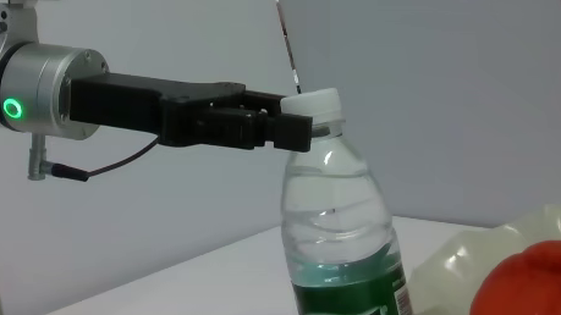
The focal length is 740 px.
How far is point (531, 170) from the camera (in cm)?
65.1
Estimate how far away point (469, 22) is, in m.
0.674
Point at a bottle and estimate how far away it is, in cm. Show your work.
Position in the image: (341, 246)
Edges: (283, 233), (388, 210)
Span in the image = √((388 − 283)² + (233 − 210)²) = 107 px
Actual span ≈ 5.4 cm
Distance = focal length × actual span / span in the image = 740 × 5.4 / 107 = 37.3 cm
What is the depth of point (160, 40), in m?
0.869
